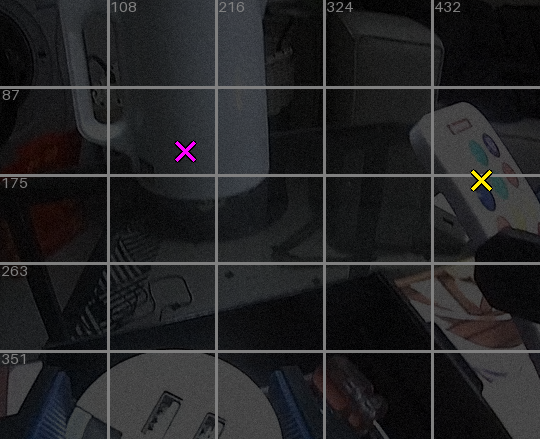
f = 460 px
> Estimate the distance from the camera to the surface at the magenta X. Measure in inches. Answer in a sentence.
The camera is 16.5 in from the surface at the magenta X.
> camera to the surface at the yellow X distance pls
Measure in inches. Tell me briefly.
About 4.2 in from the camera.
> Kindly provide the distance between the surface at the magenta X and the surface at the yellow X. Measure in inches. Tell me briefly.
They're about 13.5 in apart.
